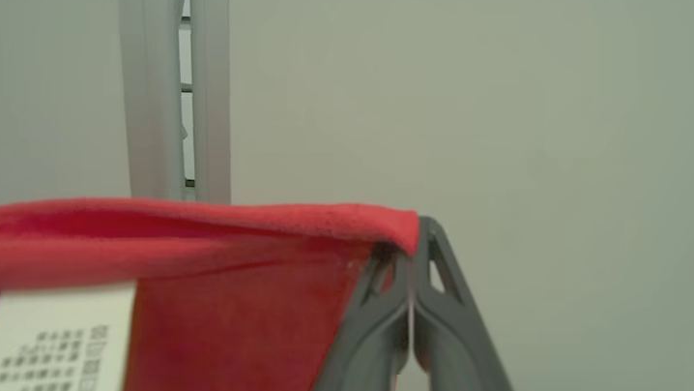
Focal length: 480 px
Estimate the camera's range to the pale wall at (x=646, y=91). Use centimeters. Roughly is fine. About 37 cm.
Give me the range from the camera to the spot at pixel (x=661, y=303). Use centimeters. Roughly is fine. Somewhere near 40 cm.
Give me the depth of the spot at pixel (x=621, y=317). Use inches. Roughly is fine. Close to 16 in.
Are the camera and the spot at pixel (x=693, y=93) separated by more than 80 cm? nope
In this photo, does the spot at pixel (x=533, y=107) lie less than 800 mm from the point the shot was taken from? yep
